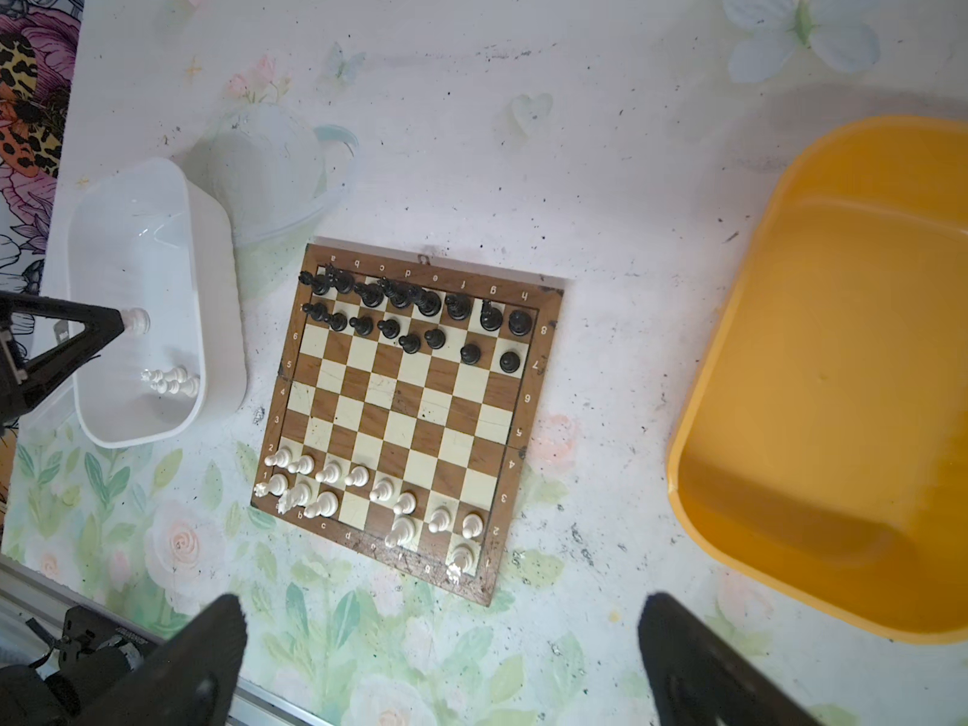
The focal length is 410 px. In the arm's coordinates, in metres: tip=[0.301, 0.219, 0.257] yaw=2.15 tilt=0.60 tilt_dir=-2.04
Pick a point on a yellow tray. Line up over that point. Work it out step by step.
Yellow tray: at (878, 378)
Spot straight below the gripper: (536, 463)
Offset right in the picture ≈ 0.217 m
Offset up in the picture ≈ 0.060 m
Picture right, in the arm's axes = (cos(yaw), sin(yaw)) = (cos(2.15), sin(2.15)) = (-0.547, 0.837)
Picture up, in the arm's axes = (-sin(yaw), cos(yaw)) = (-0.837, -0.547)
Move = offset right · picture right + offset up · picture up = 0.217 · (-0.547, 0.837) + 0.060 · (-0.837, -0.547) = (-0.169, 0.149) m
New position = tip + move = (0.301, 0.219) + (-0.169, 0.149) = (0.132, 0.368) m
Length of the move = √((-0.169)² + 0.149²) = 0.225 m
Lined up before the move (within 0.02 m)? 0.225 ≥ 0.02, so no
